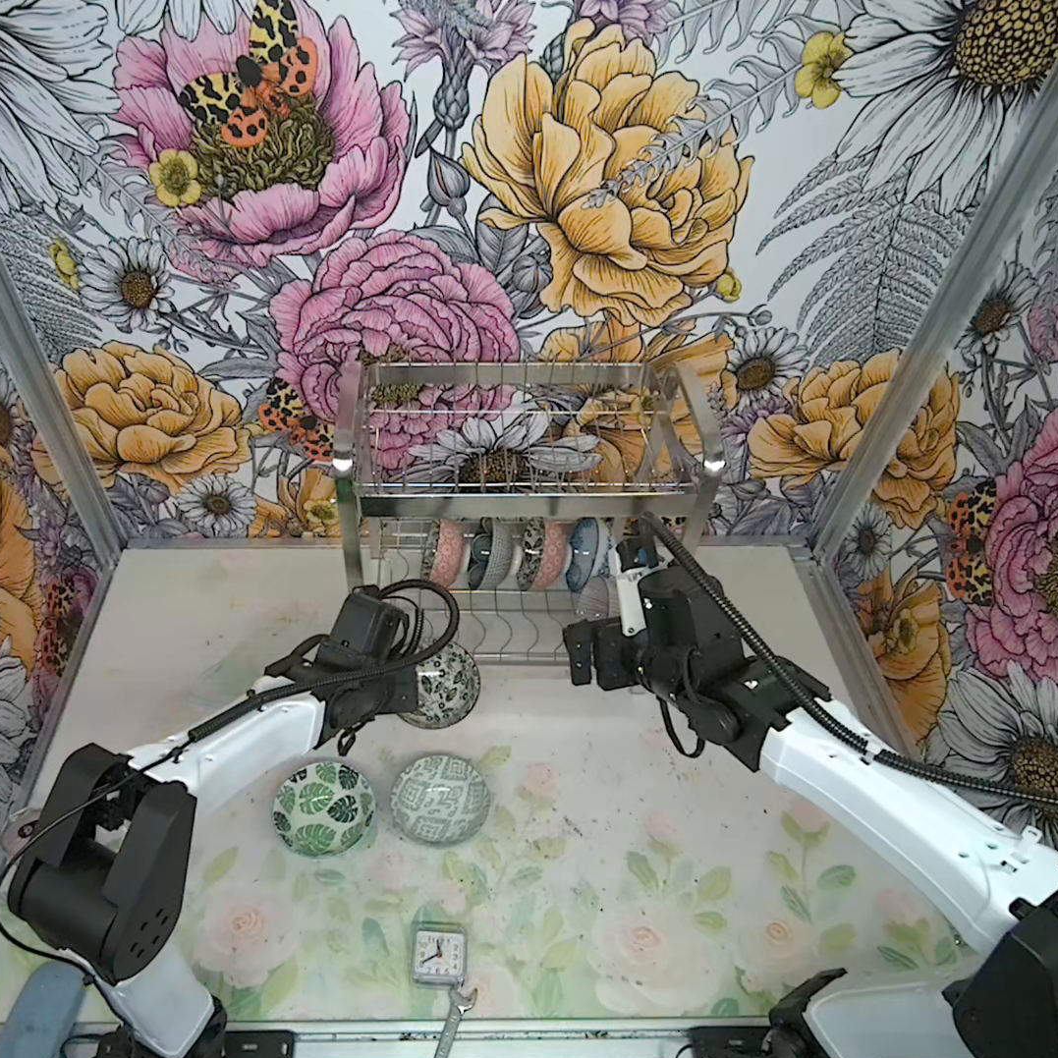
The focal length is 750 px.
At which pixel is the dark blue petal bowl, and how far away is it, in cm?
(493, 550), 106.0 cm
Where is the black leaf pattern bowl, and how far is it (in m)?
(533, 537), 1.156 m
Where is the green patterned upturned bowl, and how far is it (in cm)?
(439, 800), 93.1 cm
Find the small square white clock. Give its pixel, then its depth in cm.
(440, 946), 81.4 cm
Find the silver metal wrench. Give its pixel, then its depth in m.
(458, 1007), 0.789 m
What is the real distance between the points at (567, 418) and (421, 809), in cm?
59.4
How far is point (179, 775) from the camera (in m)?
0.498
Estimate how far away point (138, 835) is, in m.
0.464
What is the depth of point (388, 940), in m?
0.836
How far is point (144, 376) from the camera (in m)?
1.029
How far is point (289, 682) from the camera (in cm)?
64.7
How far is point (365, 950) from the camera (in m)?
0.831
